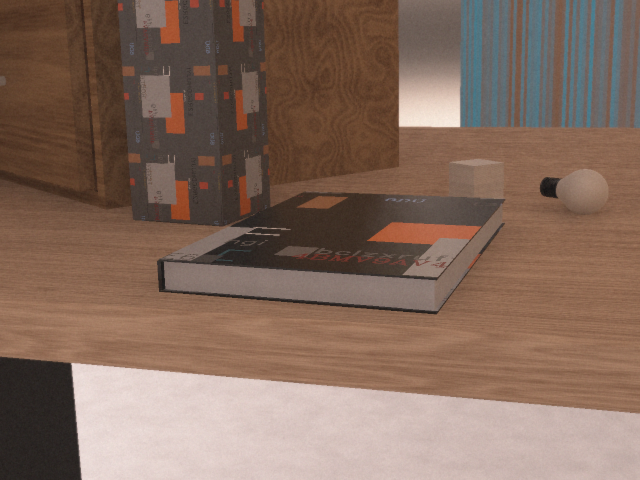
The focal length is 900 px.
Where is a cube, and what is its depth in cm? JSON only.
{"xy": [476, 179], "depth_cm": 63.6}
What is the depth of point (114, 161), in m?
0.654
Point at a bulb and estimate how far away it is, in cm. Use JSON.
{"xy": [578, 191], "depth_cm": 58.2}
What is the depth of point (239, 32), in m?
0.587
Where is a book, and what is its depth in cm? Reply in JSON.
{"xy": [342, 251], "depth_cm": 43.9}
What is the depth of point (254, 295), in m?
0.421
